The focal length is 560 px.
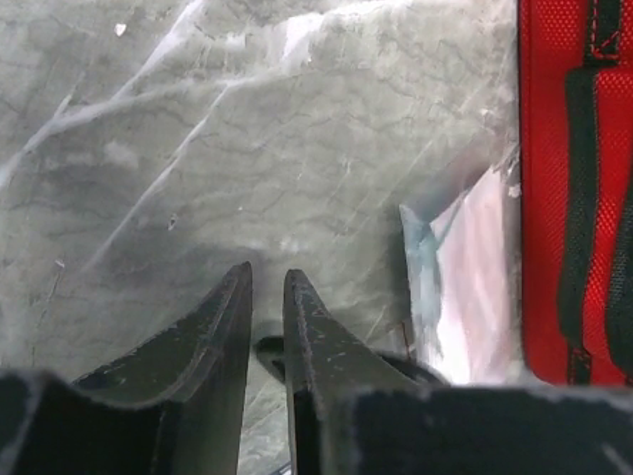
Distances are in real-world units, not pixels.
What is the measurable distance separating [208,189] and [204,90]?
0.026 meters

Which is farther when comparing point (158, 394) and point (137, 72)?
point (137, 72)

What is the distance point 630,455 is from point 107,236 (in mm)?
127

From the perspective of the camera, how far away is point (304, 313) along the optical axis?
0.107 m

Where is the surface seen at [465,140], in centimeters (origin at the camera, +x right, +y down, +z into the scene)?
(5.2, -3.4, 19.9)

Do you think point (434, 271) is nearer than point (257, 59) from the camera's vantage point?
No

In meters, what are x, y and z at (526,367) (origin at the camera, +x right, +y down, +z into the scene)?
(0.104, 0.064, 0.283)

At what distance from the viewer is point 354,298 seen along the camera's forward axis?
196mm

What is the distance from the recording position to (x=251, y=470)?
7.75 inches

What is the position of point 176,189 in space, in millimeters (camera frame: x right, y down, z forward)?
(-37, -13, 143)

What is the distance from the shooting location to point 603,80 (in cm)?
16.2

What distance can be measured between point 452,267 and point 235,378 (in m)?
0.109

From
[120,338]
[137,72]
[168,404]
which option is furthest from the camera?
[120,338]

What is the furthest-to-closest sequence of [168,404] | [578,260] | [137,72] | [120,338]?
[578,260], [120,338], [137,72], [168,404]

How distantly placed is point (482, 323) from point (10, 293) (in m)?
0.180

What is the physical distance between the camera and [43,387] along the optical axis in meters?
0.035

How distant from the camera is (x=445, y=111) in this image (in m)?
0.188

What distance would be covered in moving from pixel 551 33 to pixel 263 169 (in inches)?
4.13

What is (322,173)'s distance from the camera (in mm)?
169

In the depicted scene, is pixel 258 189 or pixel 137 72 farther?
pixel 258 189

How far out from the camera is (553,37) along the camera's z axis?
18.0 cm

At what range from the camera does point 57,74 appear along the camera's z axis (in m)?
0.118

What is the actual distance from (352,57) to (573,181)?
8.8 cm
